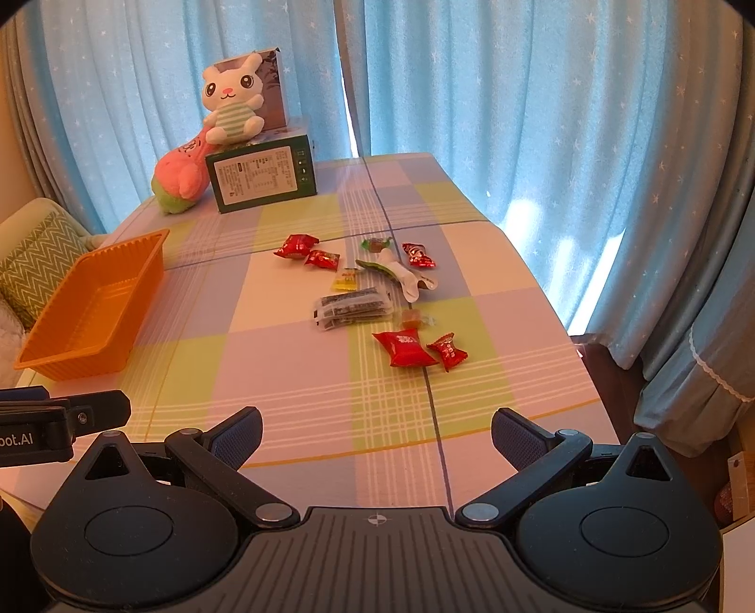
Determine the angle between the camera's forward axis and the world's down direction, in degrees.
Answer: 48
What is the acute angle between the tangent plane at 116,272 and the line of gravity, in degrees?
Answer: 16
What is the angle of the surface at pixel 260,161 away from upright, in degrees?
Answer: 4
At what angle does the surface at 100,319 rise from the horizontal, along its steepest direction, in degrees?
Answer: 1
